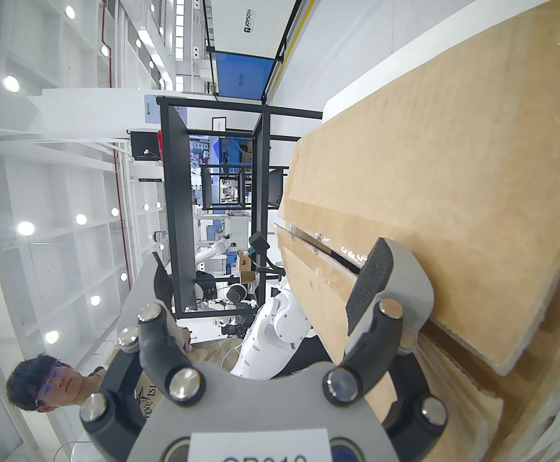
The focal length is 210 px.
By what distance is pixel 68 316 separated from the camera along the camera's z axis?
3.655m

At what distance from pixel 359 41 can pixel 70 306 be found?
5.646m

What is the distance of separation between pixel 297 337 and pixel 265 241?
0.664 ft

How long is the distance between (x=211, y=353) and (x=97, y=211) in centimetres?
528.6

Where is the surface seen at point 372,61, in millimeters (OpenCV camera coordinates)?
(617, -1073, 1310)

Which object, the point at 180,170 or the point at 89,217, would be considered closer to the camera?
the point at 180,170

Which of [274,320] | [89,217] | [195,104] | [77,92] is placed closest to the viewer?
[274,320]

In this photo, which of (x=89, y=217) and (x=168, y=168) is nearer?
(x=168, y=168)

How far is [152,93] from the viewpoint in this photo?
3265 millimetres

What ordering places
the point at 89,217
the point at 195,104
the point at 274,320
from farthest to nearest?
the point at 89,217, the point at 195,104, the point at 274,320

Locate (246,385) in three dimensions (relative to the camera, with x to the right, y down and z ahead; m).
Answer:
(-0.009, 0.045, 0.060)

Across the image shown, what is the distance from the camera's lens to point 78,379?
687 millimetres

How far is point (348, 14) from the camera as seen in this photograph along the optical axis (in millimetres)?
1494

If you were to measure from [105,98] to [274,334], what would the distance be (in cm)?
447.5

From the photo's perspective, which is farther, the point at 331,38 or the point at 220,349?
the point at 331,38

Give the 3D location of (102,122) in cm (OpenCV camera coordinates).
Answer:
(-283.3, -171.0, 330.0)

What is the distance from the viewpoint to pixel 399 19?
106.1 centimetres

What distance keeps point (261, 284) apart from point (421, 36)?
77.7 cm

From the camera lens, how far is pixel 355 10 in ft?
4.645

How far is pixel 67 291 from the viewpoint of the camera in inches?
145.60

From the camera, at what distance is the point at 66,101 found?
122.35 inches

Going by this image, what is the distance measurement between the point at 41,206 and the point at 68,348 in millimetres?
2563

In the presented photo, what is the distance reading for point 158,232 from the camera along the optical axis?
768 mm
